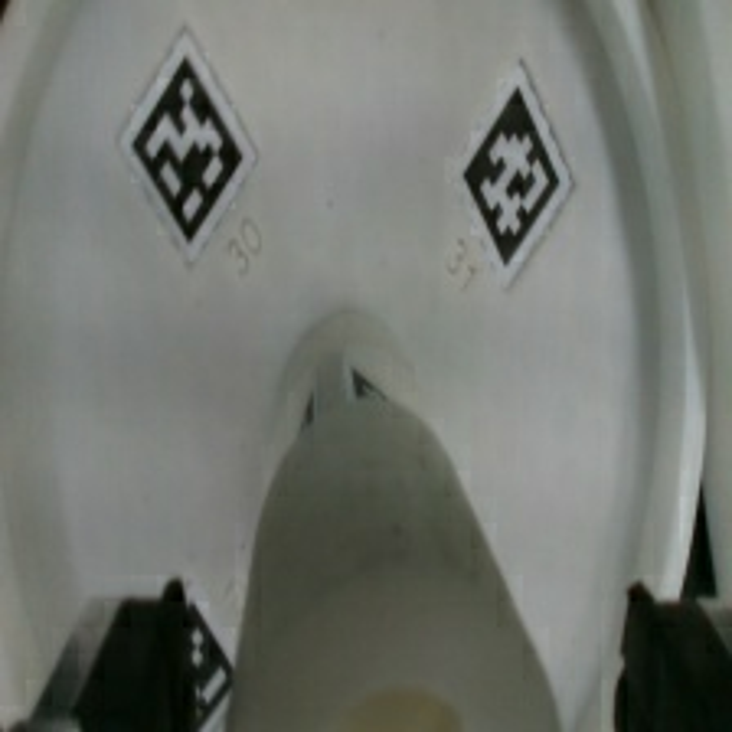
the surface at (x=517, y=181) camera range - 5.8 inches.
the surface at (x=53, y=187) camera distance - 5.3 inches.
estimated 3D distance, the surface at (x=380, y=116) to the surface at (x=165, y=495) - 3.4 inches.
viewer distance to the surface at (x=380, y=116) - 5.6 inches.
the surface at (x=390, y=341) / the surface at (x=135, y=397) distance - 2.8 inches.
